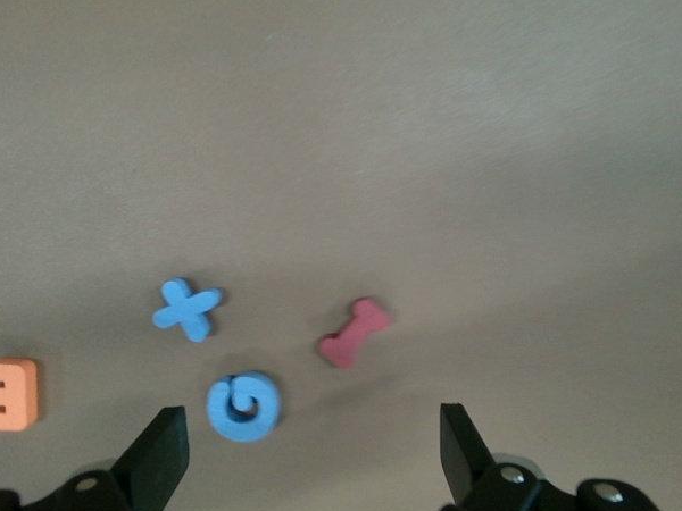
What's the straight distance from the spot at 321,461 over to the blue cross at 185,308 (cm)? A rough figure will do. about 10 centimeters
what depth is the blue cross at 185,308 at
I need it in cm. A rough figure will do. about 20 centimeters
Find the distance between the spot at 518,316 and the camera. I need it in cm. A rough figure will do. about 21 centimeters
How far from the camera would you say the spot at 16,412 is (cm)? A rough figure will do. about 20 centimeters
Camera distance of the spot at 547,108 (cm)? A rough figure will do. about 20 centimeters
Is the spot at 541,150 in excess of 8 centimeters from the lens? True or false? true
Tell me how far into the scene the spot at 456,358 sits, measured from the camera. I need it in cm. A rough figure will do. about 21 centimeters
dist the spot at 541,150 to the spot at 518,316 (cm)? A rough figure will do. about 8 centimeters
